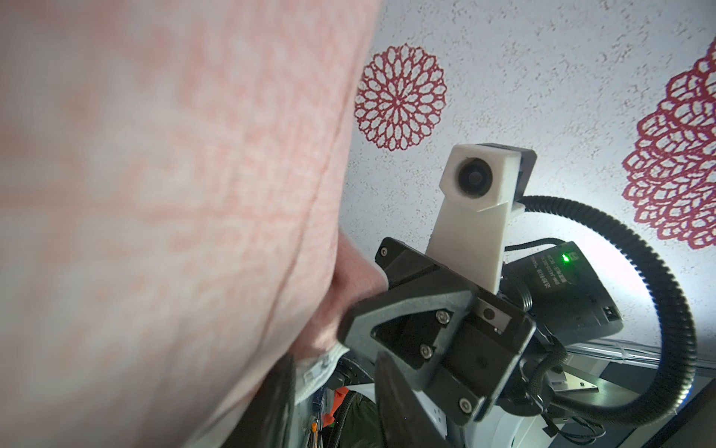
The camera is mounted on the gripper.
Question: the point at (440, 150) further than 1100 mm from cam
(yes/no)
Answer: No.

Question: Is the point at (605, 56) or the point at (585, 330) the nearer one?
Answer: The point at (585, 330).

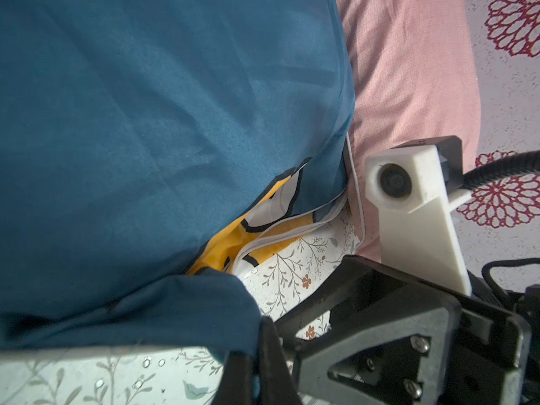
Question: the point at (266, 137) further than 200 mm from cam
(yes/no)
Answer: No.

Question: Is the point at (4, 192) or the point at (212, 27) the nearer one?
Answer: The point at (4, 192).

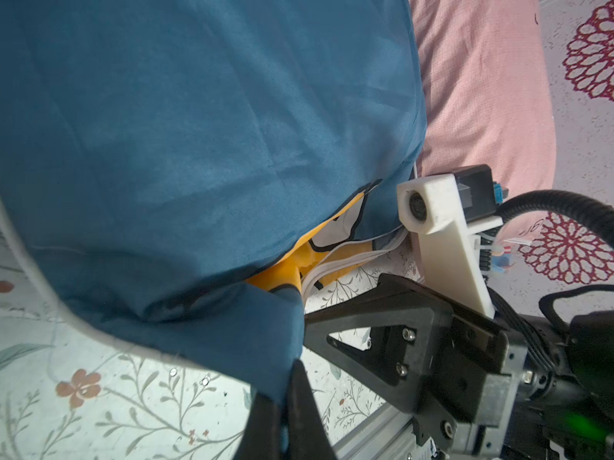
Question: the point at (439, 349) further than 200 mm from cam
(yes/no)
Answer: No.

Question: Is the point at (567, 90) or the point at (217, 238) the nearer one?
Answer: The point at (217, 238).

